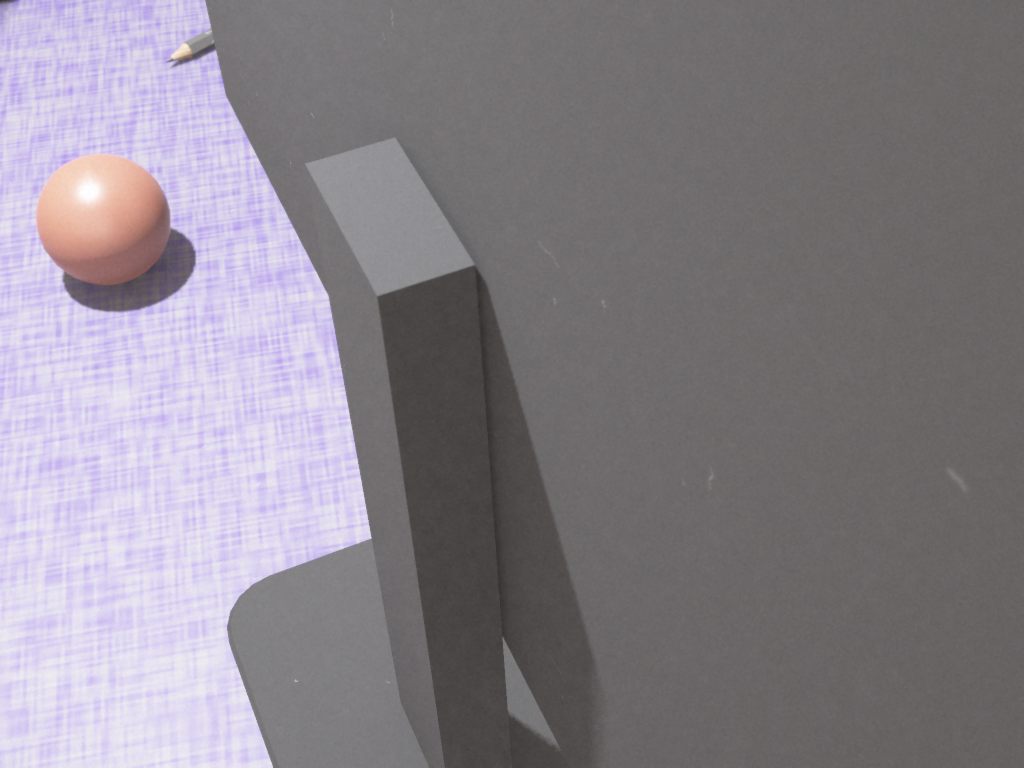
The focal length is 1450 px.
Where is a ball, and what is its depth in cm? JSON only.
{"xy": [103, 219], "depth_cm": 71.4}
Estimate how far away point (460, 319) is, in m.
0.359
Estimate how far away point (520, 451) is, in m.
0.372
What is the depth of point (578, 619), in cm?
37.2
